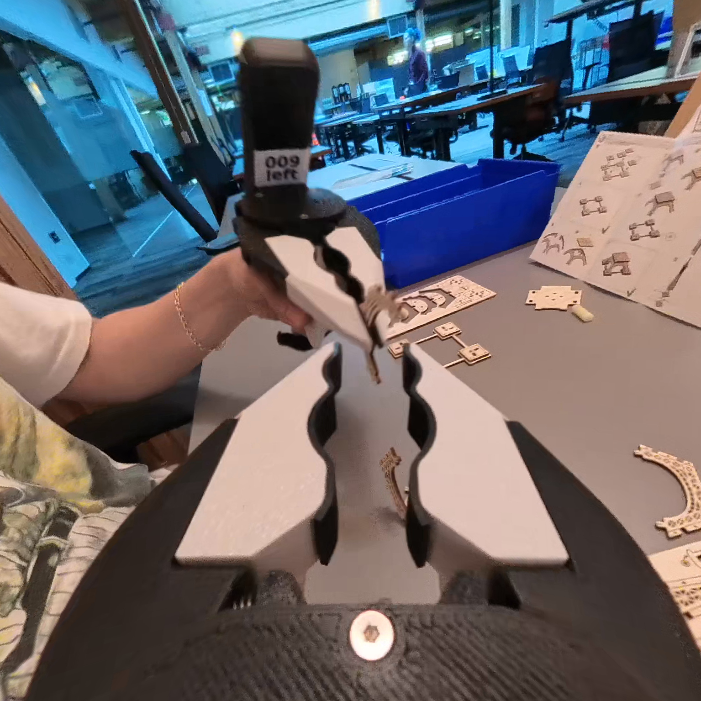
proximity winner the instruction sheet at (692, 225) vs the surface at (663, 365): surface at (663, 365)
depth to the surface at (361, 257) (centimeters): 23.3
the grey table at (598, 391) camera depth (centimeters): 29.4
